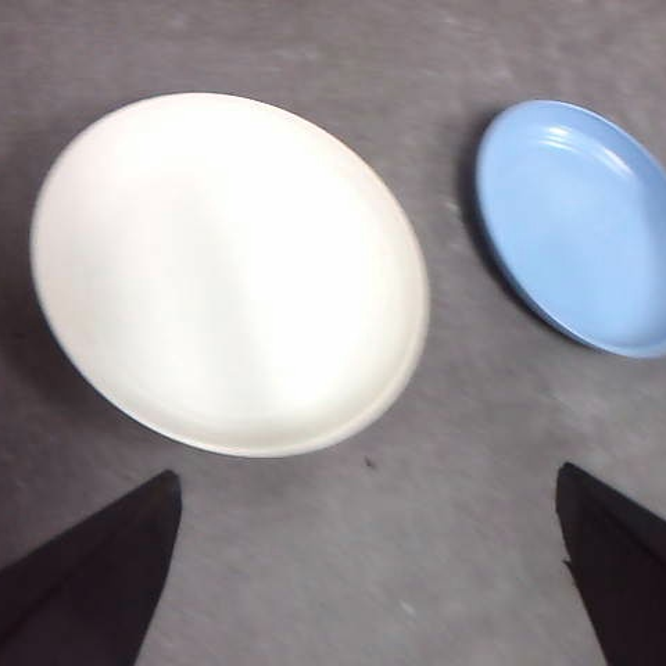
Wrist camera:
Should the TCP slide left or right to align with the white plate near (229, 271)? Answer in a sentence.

Aligning the TCP with the white plate near (229, 271) requires a shift to the left.

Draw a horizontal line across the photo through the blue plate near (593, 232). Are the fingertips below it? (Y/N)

Y.

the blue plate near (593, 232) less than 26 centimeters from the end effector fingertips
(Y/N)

N

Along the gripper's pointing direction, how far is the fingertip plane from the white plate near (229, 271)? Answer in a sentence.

The remaining forward travel before the fingers are even with the white plate near (229, 271) is 22.9 centimeters.

